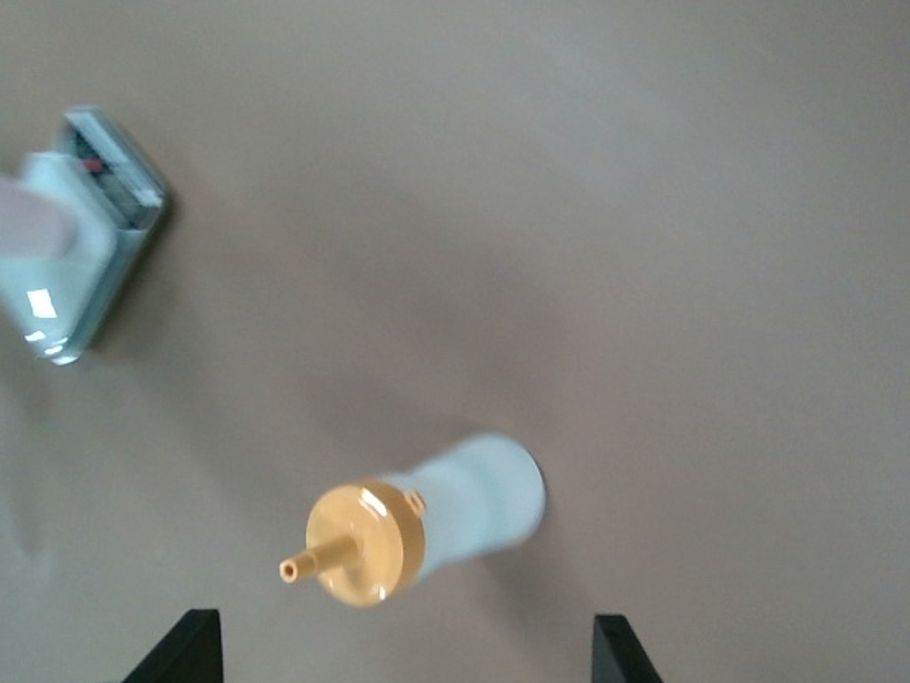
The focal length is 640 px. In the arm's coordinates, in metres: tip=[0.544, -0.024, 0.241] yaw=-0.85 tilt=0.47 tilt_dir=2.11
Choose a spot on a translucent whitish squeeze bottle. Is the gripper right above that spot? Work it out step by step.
Translucent whitish squeeze bottle: at (424, 520)
Where the gripper would land: (612, 480)
Gap right in the picture ≈ -0.052 m
Gap up in the picture ≈ 0.001 m
Picture right, in the arm's axes = (cos(yaw), sin(yaw)) = (cos(-0.85), sin(-0.85)) = (0.660, -0.751)
Picture up, in the arm's axes = (-sin(yaw), cos(yaw)) = (0.751, 0.660)
Move = gap right × picture right + gap up × picture up = -0.052 × (0.660, -0.751) + 0.001 × (0.751, 0.660) = (-0.034, 0.040) m
Target = tip + move = (0.544, -0.024) + (-0.034, 0.040) = (0.510, 0.016) m
Length of the move = √((-0.034)² + 0.040²) = 0.052 m
Lined up (within 0.02 m)? 0.052 ≥ 0.02, so no
